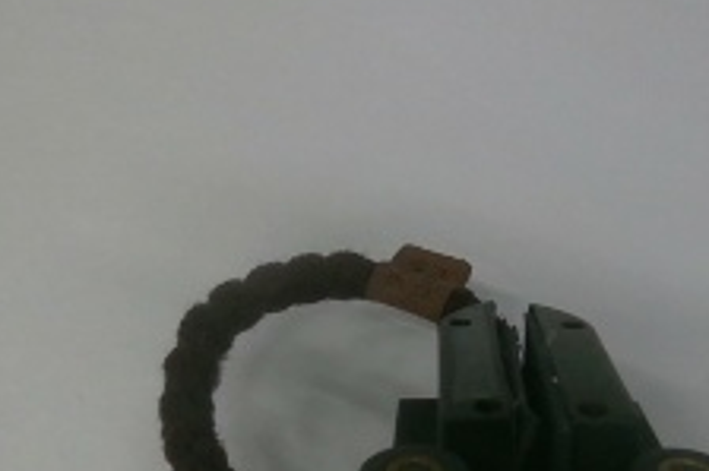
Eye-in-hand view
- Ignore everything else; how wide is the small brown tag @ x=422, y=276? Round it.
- About 1 centimeter.
